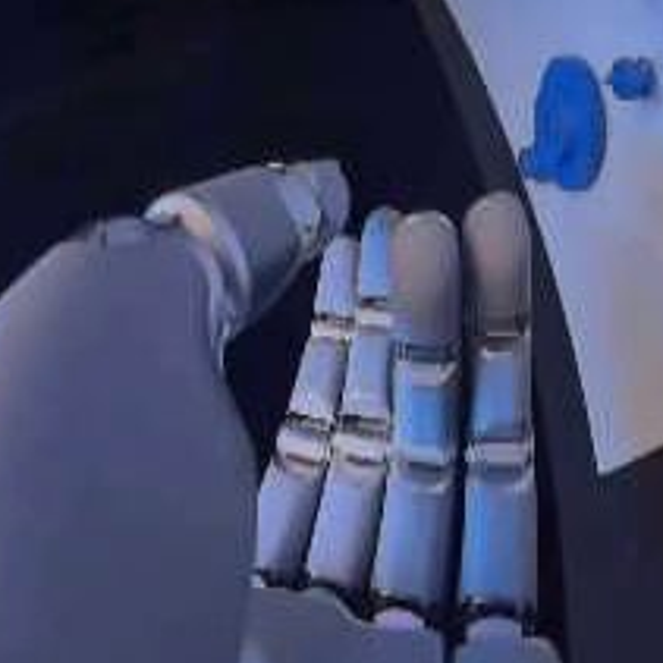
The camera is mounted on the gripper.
measured depth of the spot at (548,86):
0.220 meters
depth gap the spot at (488,51) vs the spot at (545,48):
0.076 meters
depth reading for the spot at (535,29):
0.230 meters
depth of the spot at (582,378):
0.258 meters
line length the spot at (582,378) to the spot at (535,29):
0.171 meters
the spot at (576,208) observed depth:
0.239 meters
the spot at (535,76) depth (from camera):
0.246 meters
